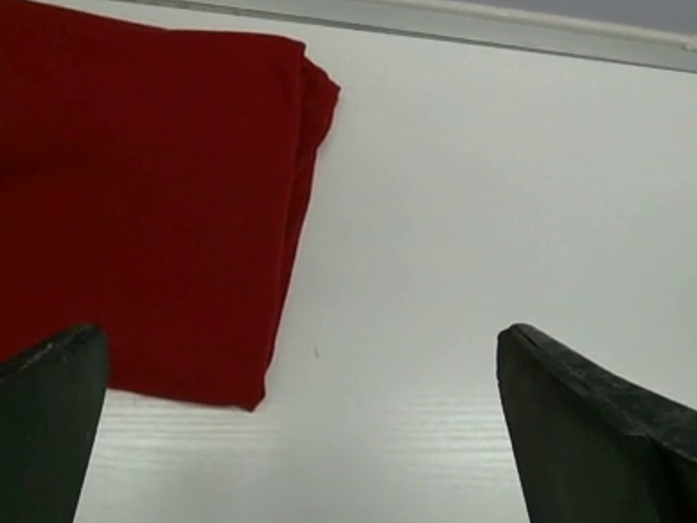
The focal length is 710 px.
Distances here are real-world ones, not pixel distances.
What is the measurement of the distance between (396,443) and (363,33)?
296 millimetres

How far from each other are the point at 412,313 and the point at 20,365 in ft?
1.226

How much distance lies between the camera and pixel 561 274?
1.643ft

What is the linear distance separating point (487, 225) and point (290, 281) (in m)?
0.147

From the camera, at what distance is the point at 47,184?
421 millimetres

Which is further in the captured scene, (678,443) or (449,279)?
(449,279)

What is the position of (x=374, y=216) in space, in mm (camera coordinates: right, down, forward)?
(18, -31, 487)

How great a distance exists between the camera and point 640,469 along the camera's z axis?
0.273 feet

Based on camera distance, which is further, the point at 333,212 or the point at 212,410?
the point at 333,212

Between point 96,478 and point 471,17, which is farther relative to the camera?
point 471,17

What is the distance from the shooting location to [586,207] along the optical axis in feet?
1.702

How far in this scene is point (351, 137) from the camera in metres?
0.500

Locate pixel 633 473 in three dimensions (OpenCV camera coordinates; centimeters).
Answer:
(3.4, 2.6, 8.6)

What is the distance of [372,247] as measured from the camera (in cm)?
48.1

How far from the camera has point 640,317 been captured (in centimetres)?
50.3

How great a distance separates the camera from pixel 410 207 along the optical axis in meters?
0.494

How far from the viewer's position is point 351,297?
0.469 metres

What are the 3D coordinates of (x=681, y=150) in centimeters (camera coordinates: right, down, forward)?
(25.8, -8.7, 54.8)

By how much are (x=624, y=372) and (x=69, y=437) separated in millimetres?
439

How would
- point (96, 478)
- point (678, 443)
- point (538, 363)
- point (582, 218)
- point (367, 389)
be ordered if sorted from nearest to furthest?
point (678, 443)
point (538, 363)
point (96, 478)
point (367, 389)
point (582, 218)

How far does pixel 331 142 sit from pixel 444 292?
0.131 meters

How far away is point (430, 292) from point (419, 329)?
0.090 ft

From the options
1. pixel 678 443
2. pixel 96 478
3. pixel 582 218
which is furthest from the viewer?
pixel 582 218
